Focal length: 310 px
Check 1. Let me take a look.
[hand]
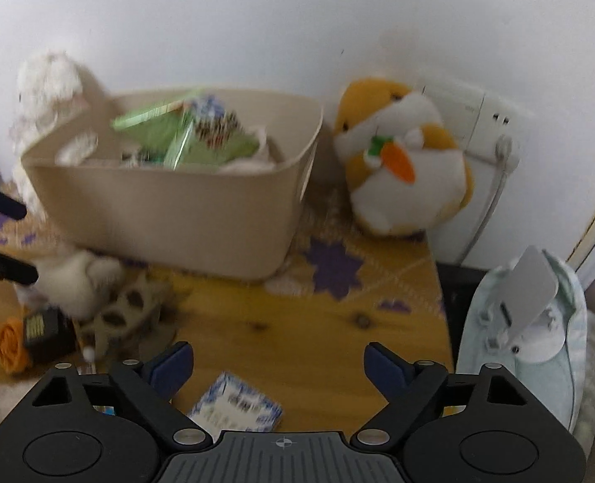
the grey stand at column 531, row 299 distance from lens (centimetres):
24.8
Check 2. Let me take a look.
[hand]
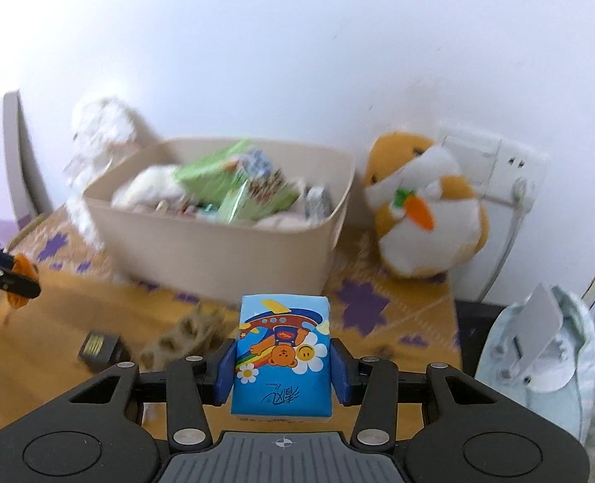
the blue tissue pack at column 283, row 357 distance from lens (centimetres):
12.3
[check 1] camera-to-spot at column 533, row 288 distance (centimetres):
24.8
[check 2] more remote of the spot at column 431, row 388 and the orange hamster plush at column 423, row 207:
orange hamster plush at column 423, row 207
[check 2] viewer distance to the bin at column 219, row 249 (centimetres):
26.1
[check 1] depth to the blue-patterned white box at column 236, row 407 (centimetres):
17.0
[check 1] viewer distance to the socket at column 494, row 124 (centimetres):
32.0
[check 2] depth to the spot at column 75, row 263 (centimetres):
38.0
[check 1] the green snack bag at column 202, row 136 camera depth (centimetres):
24.4
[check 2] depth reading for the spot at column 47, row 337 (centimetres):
27.0
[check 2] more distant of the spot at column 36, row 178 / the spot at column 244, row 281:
spot at column 36, row 178
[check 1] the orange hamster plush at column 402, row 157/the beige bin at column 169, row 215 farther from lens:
orange hamster plush
